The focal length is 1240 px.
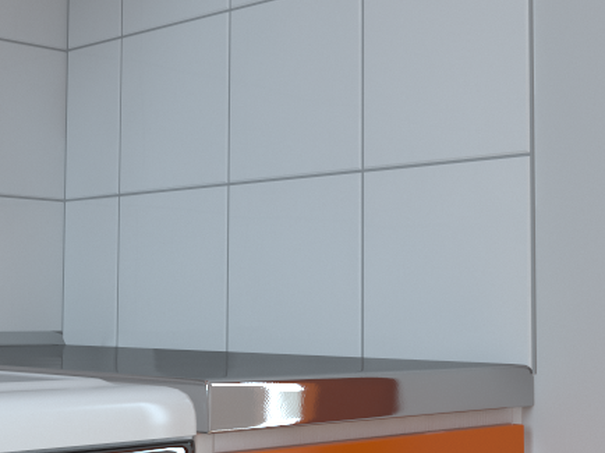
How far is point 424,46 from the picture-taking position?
44.4 inches

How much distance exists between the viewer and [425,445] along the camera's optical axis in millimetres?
928

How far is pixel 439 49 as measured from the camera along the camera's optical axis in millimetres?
1116

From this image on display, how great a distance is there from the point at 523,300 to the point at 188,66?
0.50m

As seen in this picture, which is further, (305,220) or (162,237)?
(162,237)

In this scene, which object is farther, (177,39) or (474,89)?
(177,39)

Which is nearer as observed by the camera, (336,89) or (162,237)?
(336,89)

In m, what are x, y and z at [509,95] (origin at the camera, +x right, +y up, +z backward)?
(0.18, 0.11, -1.06)

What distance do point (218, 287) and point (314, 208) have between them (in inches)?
6.3

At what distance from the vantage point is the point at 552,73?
1.04 meters

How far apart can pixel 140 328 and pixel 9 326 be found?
0.56 feet

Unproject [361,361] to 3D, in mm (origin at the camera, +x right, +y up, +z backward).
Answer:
(51, -116, -1062)

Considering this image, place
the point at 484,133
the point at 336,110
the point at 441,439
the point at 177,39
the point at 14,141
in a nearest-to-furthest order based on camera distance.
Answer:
1. the point at 441,439
2. the point at 484,133
3. the point at 336,110
4. the point at 177,39
5. the point at 14,141

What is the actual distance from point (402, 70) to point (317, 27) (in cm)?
12

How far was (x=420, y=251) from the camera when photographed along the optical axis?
112cm

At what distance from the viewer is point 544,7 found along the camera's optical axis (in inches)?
41.2

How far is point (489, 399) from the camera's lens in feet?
3.25

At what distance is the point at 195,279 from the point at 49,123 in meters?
0.32

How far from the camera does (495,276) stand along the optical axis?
41.8 inches

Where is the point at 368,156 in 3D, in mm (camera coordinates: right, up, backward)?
(62, 66, -1168)

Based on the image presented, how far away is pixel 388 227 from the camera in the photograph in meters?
1.15

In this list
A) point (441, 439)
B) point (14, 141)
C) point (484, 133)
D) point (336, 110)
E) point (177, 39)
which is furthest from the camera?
point (14, 141)

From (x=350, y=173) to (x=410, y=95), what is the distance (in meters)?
0.10
